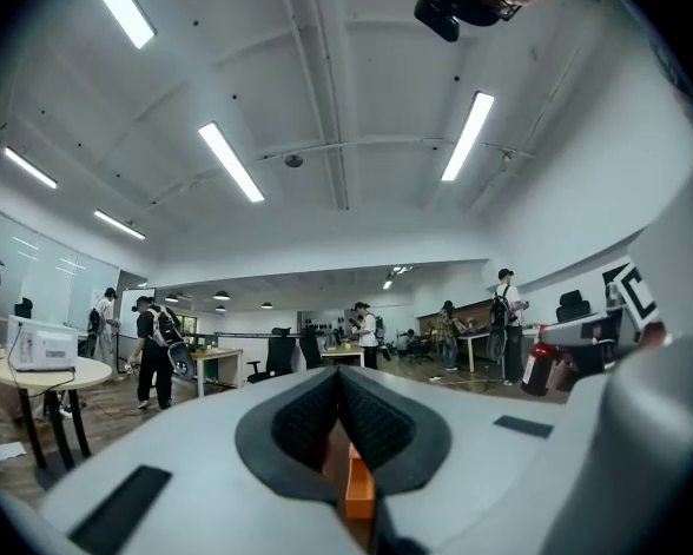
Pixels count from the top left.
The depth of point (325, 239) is 3.3 metres.
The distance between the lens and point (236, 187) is 2.8 metres.
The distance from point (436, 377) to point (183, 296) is 7.5 metres.
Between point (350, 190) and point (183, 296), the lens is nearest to point (350, 190).
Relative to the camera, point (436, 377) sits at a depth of 3.1 metres.
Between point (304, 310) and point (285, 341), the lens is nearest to point (285, 341).
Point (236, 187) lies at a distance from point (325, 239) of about 2.0 metres.
